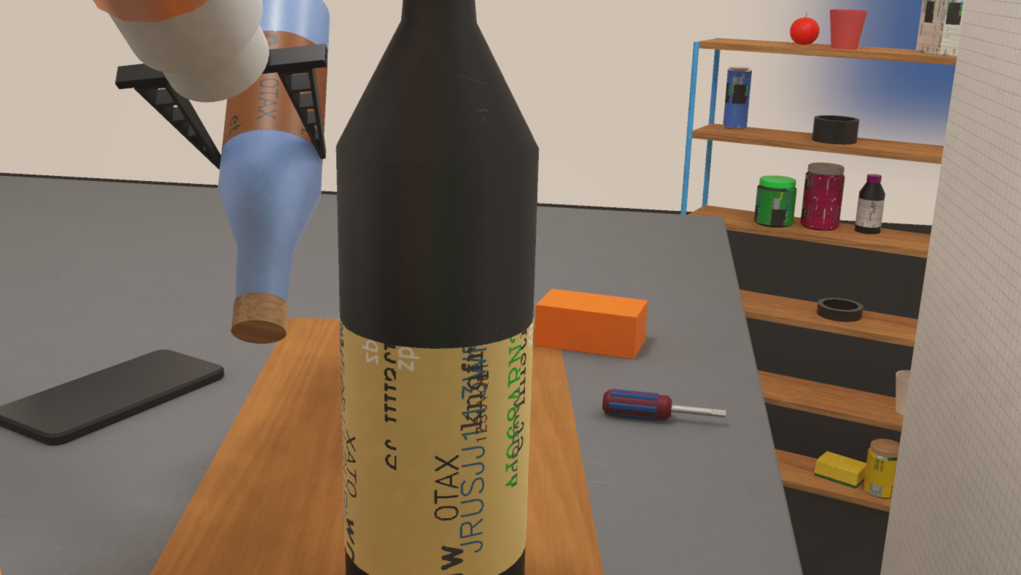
How much distance lies between the screwdriver @ (647, 406) and the bottle @ (270, 175), point to point (cm)?
About 31.1 cm, straight-line.
Estimate the true distance between the phone @ (107, 396) and the spot at (831, 428). Answer in cm.
It's about 229.1 cm.
How far is the spot at (505, 408) from the block @ (591, 323) (cm)?
Roughly 41.2 cm in a straight line.
camera to the bottle @ (270, 175) distance pls
Answer in cm.
Estimated at 60.4 cm.
Tell me whether the screwdriver @ (647, 406) is closer to the camera than the spot at (831, 428).
yes
In this picture, how far from the camera is the phone @ (107, 396) (cm)?
The phone @ (107, 396) sits about 75.0 cm away.
Depth estimate for the block @ (591, 323), please. Answer in cm.
It's 87.2 cm away.
What's the camera depth reading for the spot at (505, 149) (cm)?
43.2 cm, roughly.
